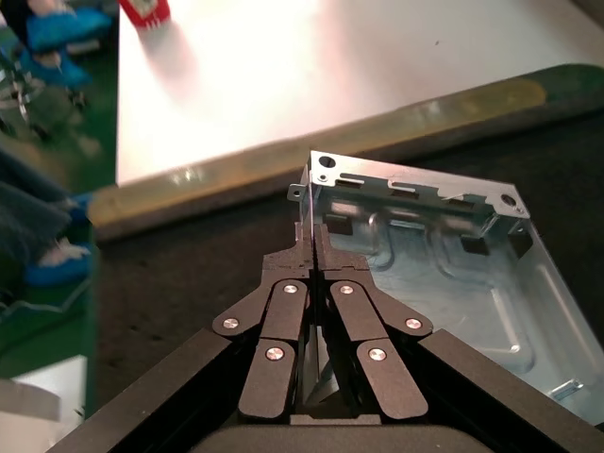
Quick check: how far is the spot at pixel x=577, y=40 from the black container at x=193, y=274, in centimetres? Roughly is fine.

47 cm

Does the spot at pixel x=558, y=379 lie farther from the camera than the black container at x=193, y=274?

no

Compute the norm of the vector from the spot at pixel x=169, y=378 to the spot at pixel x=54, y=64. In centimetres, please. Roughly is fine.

194 cm

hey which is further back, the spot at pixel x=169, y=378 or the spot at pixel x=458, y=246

the spot at pixel x=458, y=246

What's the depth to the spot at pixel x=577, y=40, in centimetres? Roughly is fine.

46 cm

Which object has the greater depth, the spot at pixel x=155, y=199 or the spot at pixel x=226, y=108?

the spot at pixel x=226, y=108

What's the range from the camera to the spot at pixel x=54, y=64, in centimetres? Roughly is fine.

161 cm

